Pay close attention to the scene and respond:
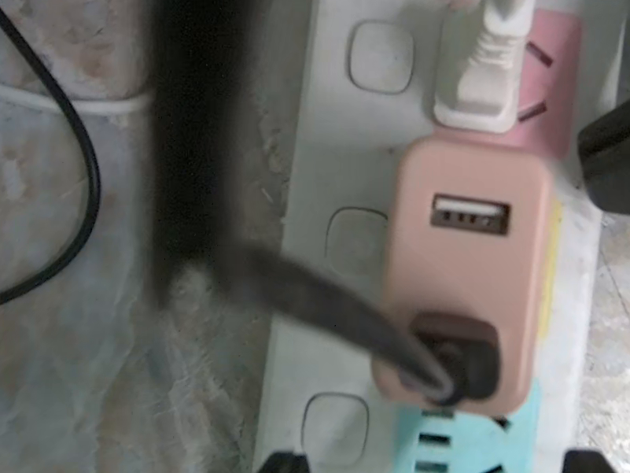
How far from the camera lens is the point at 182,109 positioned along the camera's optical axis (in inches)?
6.30

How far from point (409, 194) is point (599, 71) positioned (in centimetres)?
7.1

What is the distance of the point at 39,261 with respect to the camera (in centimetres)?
17.0

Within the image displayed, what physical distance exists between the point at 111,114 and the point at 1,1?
4.1 cm

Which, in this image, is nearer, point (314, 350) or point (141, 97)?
point (314, 350)

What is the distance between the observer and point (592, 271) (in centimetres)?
12.1

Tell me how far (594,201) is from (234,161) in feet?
0.33

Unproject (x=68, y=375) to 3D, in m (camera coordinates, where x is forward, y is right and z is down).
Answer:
(0.172, -0.065, 0.035)

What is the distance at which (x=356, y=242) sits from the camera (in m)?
0.13

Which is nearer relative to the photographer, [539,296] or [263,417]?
[539,296]

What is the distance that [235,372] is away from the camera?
0.544 feet

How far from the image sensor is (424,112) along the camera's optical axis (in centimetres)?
12.1

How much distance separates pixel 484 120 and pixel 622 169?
0.03 meters

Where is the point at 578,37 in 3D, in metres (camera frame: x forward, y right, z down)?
(0.114, 0.063, -0.045)

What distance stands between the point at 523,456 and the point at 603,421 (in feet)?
0.14

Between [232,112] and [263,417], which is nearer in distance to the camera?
[263,417]

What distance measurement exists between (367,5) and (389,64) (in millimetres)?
14

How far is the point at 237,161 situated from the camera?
15.9 cm

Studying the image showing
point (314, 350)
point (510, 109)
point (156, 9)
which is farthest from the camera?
point (156, 9)

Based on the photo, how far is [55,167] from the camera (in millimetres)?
167

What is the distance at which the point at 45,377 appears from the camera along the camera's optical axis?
6.82 inches

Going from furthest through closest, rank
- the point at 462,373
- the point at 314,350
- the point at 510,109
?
the point at 314,350 → the point at 510,109 → the point at 462,373

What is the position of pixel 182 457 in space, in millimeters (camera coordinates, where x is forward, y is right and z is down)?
(170, -35, 58)
